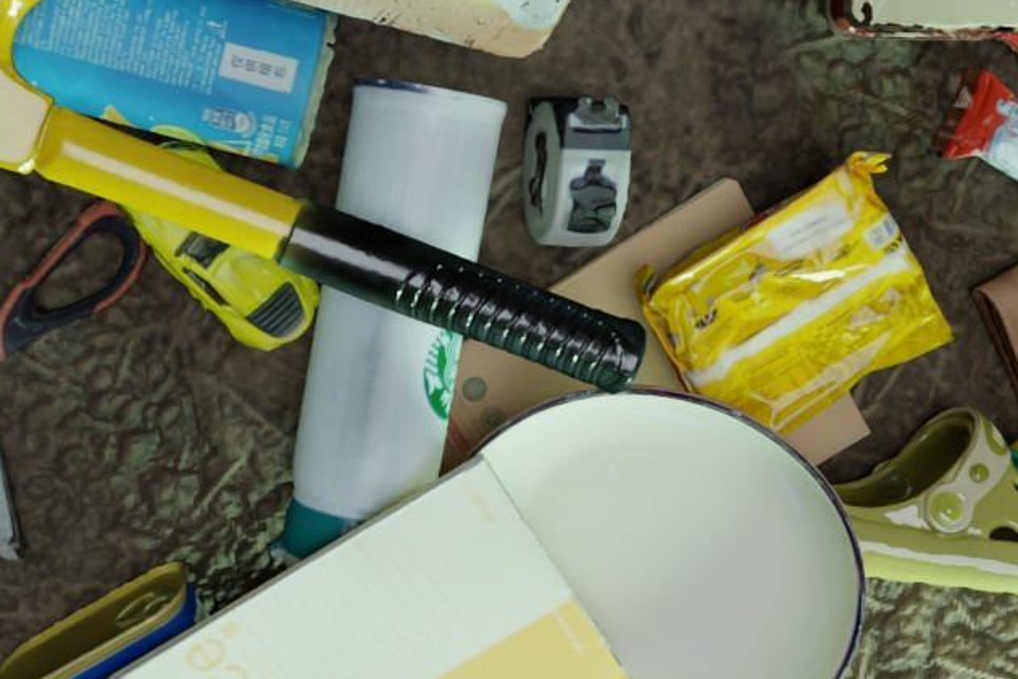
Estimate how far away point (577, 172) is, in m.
0.63
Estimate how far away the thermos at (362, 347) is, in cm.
64.2
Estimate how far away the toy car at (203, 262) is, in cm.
64.1
